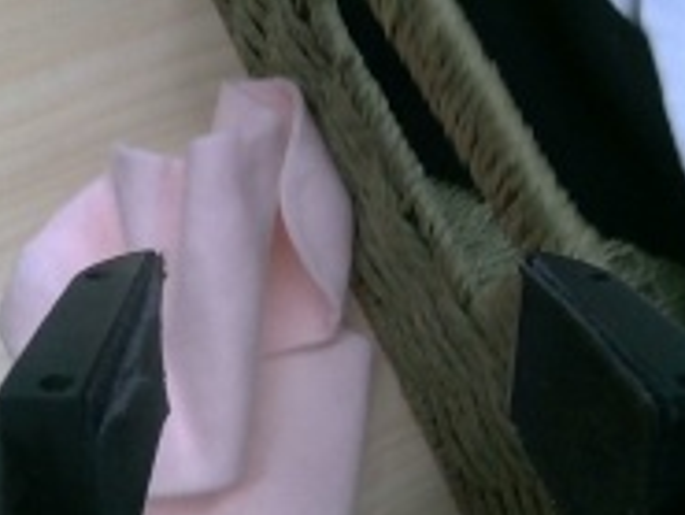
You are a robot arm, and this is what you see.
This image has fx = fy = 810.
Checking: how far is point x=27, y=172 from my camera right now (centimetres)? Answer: 23.6 centimetres
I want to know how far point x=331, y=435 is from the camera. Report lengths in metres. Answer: 0.232 metres
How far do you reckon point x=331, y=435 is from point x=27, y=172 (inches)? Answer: 4.7 inches
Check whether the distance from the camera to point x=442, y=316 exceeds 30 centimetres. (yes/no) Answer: no
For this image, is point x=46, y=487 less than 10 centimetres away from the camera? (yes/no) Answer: yes
